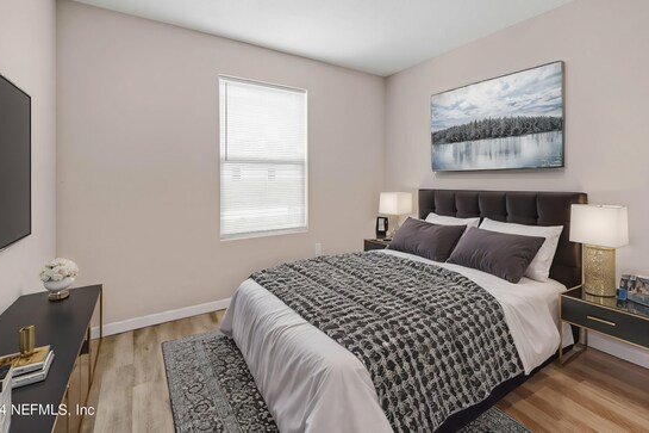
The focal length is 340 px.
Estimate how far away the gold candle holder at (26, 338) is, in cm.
132.0
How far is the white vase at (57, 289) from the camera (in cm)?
199.8
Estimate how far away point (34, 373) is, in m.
1.240
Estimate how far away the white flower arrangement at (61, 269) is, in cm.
199.2
